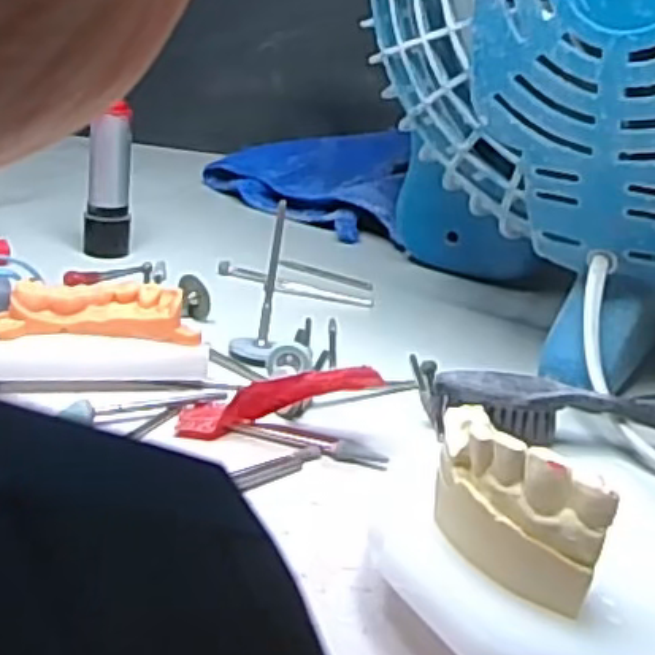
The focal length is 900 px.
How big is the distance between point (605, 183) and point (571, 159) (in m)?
0.010

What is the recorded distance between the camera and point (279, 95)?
58.7 centimetres

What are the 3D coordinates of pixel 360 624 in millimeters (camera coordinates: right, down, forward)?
(5, 52, 166)

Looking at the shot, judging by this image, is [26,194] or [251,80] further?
[251,80]

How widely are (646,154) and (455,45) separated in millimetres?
57

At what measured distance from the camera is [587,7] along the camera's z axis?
22.4cm

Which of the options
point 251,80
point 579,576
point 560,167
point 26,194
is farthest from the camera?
point 251,80

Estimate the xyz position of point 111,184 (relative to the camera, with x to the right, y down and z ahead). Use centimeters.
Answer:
(-8.7, -5.7, 34.9)

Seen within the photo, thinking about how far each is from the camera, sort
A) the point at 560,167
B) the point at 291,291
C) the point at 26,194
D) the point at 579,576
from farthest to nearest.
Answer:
the point at 26,194, the point at 291,291, the point at 560,167, the point at 579,576

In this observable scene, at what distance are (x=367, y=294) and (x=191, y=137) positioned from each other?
11.89 inches

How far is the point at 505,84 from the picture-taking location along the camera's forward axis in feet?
0.803

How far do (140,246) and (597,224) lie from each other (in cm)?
19.2

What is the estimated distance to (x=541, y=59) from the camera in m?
0.236

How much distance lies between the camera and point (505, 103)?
24.8cm

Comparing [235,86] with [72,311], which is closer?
[72,311]

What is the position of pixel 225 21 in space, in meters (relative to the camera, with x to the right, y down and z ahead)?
(-0.066, -0.199, 0.568)

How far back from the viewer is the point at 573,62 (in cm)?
23.2

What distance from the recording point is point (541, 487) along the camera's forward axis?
0.489 feet

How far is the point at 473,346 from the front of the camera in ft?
1.011

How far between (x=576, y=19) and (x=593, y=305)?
7.7 centimetres

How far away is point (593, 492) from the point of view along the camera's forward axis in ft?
0.482

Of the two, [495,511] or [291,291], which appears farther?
[291,291]

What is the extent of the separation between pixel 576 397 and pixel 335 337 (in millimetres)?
87
